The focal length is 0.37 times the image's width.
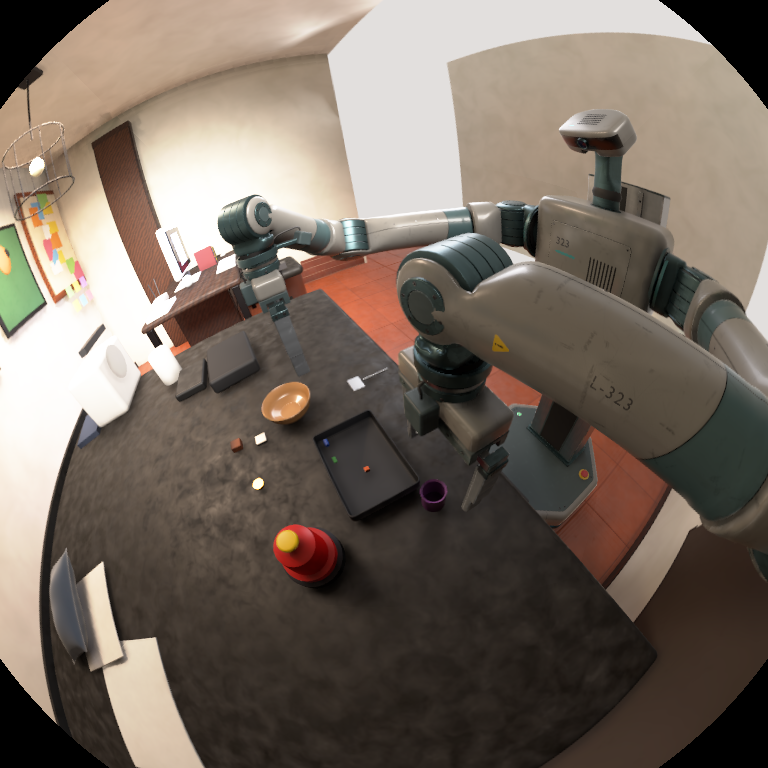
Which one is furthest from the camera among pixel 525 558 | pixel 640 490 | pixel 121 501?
pixel 640 490

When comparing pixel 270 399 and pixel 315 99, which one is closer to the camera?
pixel 270 399

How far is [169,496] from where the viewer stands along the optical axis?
0.560 m

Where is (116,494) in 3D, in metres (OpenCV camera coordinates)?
(-0.843, 0.348, 0.564)

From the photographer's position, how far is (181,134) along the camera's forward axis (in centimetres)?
156.9

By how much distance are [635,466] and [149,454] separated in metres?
2.164

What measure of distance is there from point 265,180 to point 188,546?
10.997 feet

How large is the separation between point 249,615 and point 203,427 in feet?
1.835

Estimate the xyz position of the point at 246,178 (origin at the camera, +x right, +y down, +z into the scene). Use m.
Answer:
(-1.490, -2.228, 2.266)

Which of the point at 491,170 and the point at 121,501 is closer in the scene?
the point at 121,501

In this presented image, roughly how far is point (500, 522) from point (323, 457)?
0.388m

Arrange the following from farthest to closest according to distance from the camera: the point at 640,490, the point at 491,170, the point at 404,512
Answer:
the point at 491,170 > the point at 640,490 > the point at 404,512

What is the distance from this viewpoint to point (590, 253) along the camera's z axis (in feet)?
1.331

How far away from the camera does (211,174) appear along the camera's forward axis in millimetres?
2041

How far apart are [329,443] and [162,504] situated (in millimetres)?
502

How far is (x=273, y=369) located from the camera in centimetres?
88.1

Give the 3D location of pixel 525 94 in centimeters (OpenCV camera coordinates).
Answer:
(162.7, -332.8, 173.7)

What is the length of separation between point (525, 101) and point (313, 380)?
3871mm

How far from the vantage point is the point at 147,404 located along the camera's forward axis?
86.7 cm

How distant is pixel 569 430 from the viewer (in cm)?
88.5

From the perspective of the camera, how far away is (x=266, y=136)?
2.057m

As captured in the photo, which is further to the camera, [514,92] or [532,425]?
[514,92]

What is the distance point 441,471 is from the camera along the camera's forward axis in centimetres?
54.6
